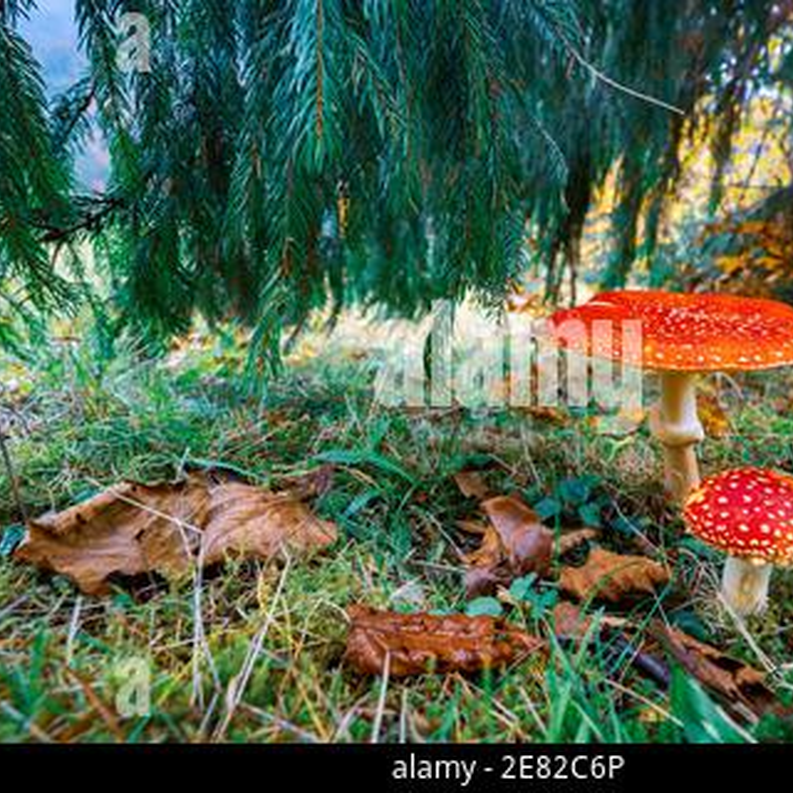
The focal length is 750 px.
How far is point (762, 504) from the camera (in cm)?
32.4
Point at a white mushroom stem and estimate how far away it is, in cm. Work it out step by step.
Pixel: (677, 432)
Opposite edges: (677, 372), (680, 504)
Apparent span = √((680 - 677)² + (504 - 372)²) = 132 px
Actual span ≈ 7.7 cm
Depth = focal length · actual span / apparent span = 750 · 7.7 / 132 = 43.8 cm
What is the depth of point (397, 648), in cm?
28.9
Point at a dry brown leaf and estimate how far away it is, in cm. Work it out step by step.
Pixel: (169, 531)
Opposite edges: (16, 551), (335, 526)
Apparent span = √((335 - 16)² + (551 - 526)²) = 320 px
Actual span ≈ 14.8 cm
Depth = focal length · actual span / apparent span = 750 · 14.8 / 320 = 34.7 cm
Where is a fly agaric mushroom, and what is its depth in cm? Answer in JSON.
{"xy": [690, 353], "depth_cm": 35.4}
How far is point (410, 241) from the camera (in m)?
0.573
